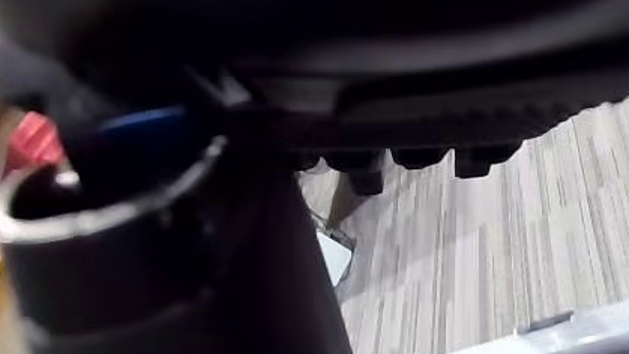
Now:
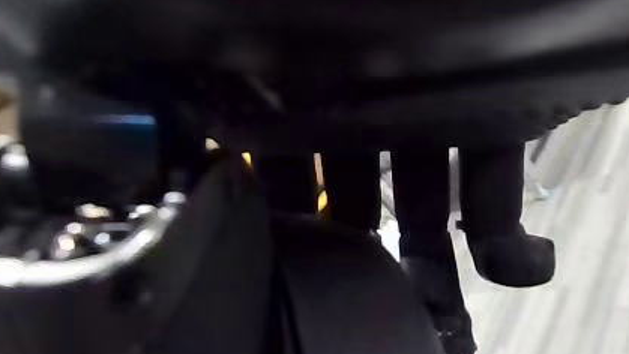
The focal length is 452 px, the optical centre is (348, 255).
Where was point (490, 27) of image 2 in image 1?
on the gripper
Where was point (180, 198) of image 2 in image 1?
moved
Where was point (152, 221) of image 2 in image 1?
moved
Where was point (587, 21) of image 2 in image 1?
on the gripper
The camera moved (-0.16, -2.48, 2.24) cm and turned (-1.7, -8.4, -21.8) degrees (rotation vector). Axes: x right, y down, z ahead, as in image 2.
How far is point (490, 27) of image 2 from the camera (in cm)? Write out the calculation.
In image 1: it moves with the camera, so can't triangulate
Estimated depth ≈ 5.1 cm
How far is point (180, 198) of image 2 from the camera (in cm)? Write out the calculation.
In image 1: it moved, so can't triangulate
Estimated depth ≈ 5.1 cm
